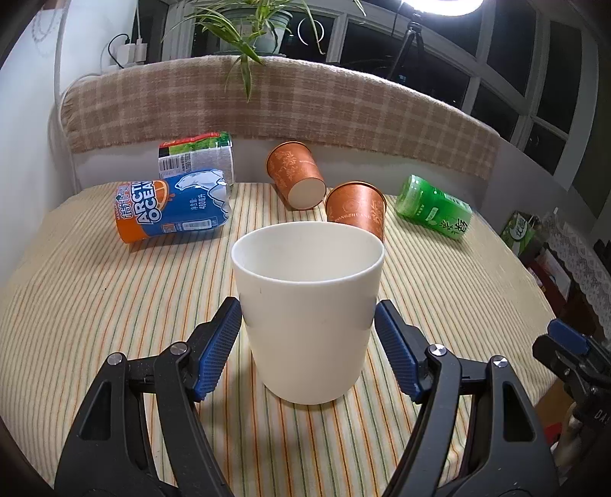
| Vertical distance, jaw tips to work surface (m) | 0.061 |
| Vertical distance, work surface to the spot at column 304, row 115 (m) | 0.104 |
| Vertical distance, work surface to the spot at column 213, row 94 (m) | 0.130 |
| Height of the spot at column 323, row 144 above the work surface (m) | 0.059 |
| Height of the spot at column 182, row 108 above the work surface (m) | 0.109 |
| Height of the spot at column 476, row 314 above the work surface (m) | 0.000 |
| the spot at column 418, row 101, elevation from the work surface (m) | 0.177 |
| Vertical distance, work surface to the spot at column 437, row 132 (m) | 0.132 |
